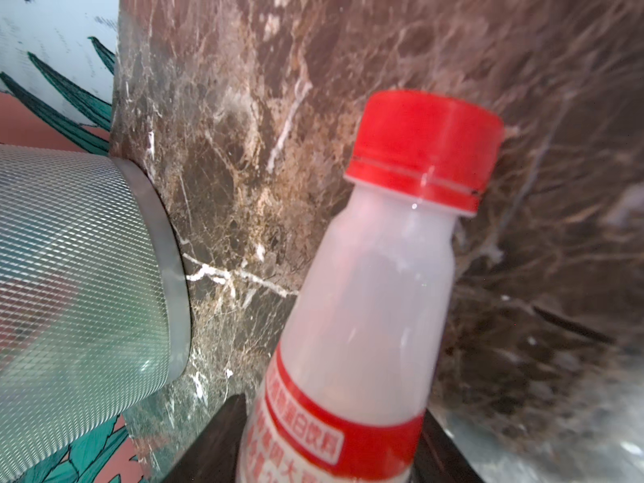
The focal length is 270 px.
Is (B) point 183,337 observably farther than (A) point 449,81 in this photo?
Yes

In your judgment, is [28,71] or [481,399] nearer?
[481,399]

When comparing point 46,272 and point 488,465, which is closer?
point 488,465

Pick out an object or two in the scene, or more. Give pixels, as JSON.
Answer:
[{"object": "milky white plastic bottle", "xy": [376, 293]}]

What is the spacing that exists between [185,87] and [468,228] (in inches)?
7.02

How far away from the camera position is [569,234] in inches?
2.65

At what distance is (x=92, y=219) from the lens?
178mm

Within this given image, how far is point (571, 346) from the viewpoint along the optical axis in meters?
0.070

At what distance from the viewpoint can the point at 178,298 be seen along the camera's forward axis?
0.207m

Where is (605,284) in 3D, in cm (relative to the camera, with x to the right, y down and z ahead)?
(6.7, 1.0, 6.4)

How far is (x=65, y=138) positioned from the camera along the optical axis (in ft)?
0.958

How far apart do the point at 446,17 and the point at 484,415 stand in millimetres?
113

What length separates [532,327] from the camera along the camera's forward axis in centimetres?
7.5

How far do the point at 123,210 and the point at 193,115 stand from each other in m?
0.086

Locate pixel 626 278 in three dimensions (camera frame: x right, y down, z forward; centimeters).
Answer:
(7.0, 0.8, 6.2)

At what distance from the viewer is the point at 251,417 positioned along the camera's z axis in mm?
73

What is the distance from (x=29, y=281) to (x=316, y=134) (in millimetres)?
174

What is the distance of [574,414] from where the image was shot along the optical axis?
71 millimetres
